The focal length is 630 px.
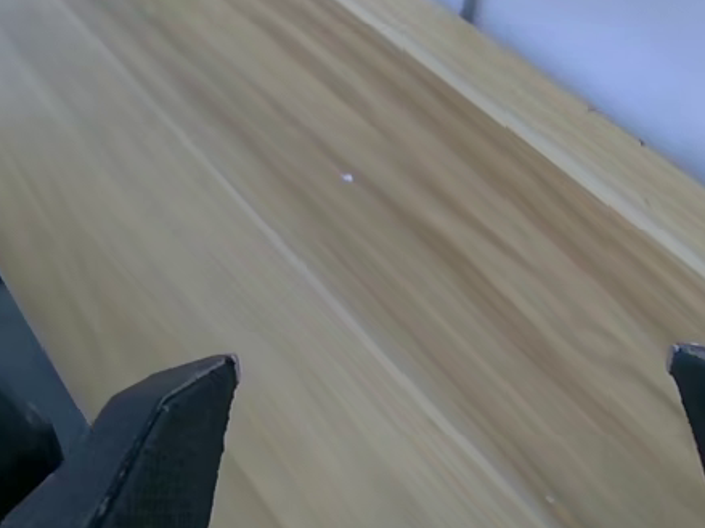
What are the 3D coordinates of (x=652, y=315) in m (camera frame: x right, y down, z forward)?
(0.133, 0.022, 0.266)

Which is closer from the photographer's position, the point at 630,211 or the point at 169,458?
the point at 169,458

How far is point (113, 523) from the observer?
61 millimetres

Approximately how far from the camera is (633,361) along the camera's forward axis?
0.819 feet

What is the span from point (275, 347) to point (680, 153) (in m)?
0.246

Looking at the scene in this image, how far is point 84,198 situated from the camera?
0.303 metres

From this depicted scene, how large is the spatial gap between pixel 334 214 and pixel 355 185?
2.2 cm

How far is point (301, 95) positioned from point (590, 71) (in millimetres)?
168

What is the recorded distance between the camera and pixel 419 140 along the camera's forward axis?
33.7cm

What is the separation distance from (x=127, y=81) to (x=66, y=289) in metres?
0.147

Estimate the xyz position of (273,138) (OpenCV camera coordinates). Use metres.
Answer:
(-0.040, -0.065, 0.333)

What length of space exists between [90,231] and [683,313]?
10.51 inches

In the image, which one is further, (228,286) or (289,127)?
(289,127)

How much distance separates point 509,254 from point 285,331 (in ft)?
0.358

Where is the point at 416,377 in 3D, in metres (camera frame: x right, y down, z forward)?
(0.025, 0.045, 0.243)

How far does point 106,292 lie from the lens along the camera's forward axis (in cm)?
26.6

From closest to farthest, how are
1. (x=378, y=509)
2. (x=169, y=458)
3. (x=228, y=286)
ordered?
1. (x=169, y=458)
2. (x=378, y=509)
3. (x=228, y=286)

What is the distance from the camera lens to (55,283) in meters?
0.269

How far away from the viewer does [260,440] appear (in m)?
0.224

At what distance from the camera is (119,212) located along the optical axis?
0.298 meters

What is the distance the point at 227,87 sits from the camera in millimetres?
360

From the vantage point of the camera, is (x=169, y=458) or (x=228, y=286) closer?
(x=169, y=458)

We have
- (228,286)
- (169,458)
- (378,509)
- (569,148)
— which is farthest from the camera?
(569,148)
